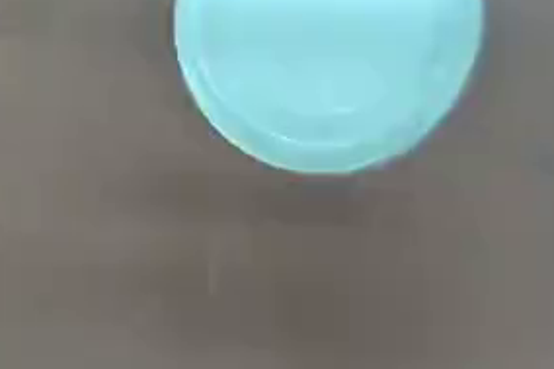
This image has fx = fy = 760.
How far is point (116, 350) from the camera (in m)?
0.580
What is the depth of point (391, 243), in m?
0.534
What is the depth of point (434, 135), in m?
0.500
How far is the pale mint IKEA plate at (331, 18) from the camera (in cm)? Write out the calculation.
Real span ≈ 18.5 cm
Opposite edges: (174, 18), (482, 18)
Span in the image = 482 − 174 = 308 px
Distance = focal length × real span ÷ span in the image = 760 × 18.5 ÷ 308 = 45.6 cm
